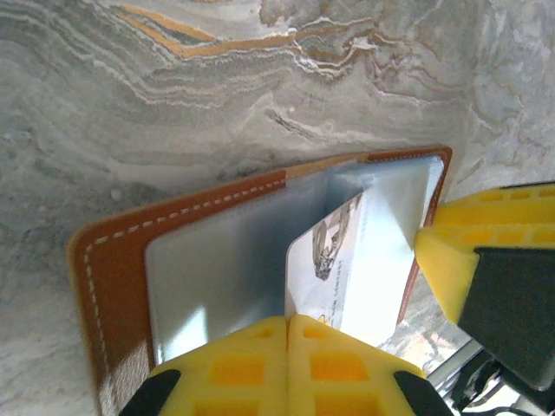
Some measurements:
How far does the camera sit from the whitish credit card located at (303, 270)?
The whitish credit card located at (303, 270) sits about 9.4 cm away.
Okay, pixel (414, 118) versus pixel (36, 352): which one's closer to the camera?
Should be pixel (36, 352).
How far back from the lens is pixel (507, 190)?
16.3 cm from the camera.
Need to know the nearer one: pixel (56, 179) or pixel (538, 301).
Going with pixel (56, 179).
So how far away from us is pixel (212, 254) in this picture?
About 9.0 cm from the camera.
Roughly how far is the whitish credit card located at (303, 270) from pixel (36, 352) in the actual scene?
My estimate is 7.1 cm.
